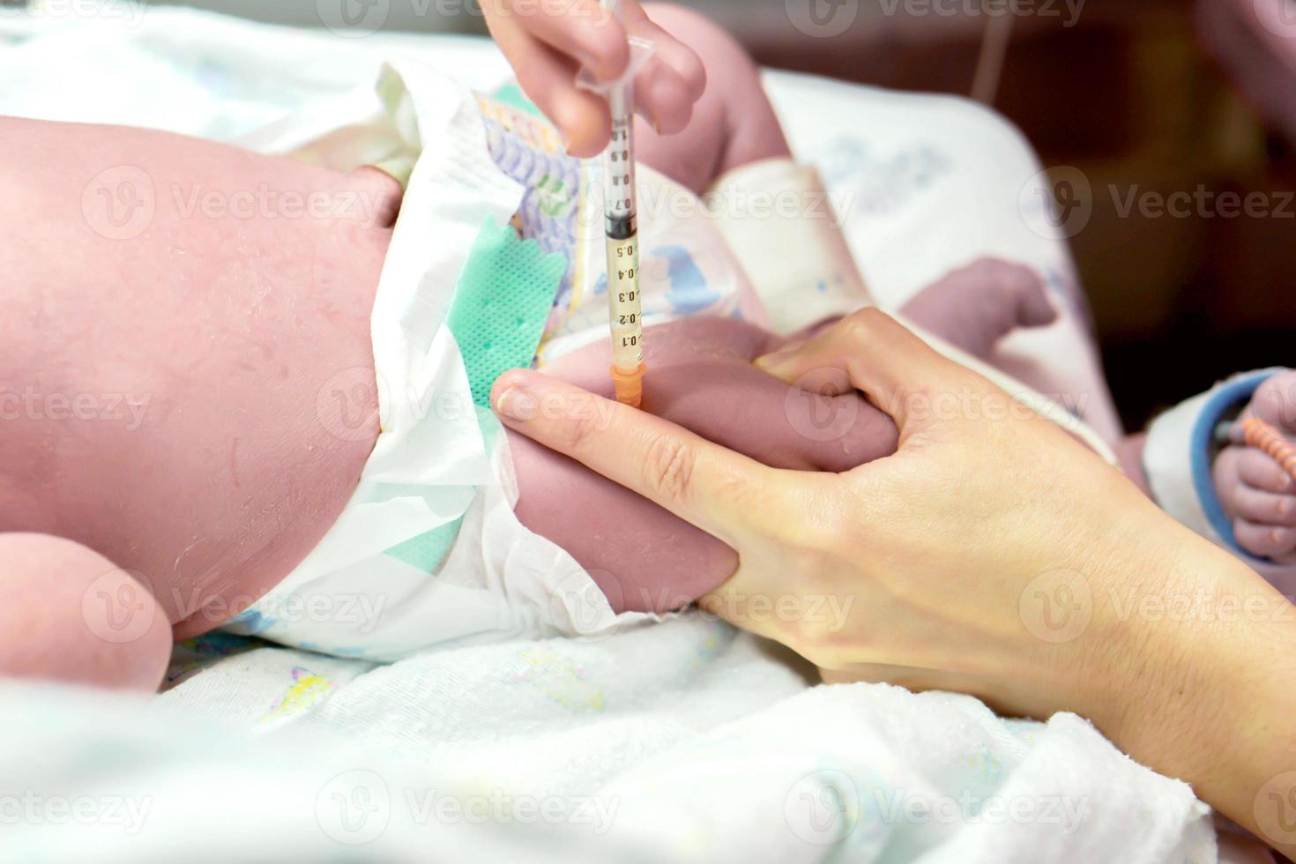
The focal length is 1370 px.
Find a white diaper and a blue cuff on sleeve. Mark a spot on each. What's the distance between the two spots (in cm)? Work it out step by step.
White diaper: at (430, 416), depth ≈ 34.0 cm
Blue cuff on sleeve: at (1204, 450), depth ≈ 41.4 cm
Offset in the image plane ≈ 22.2 cm
Depth offset = 41.4 - 34.0 = 7.4 cm
Distance = √(offset in the image plane² + depth offset²) = √(22.2² + 7.4²) = 23.4 cm
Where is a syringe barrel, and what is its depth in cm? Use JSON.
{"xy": [625, 302], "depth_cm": 33.0}
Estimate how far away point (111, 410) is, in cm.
31.4
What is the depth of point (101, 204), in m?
0.330
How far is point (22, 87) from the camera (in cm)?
41.8
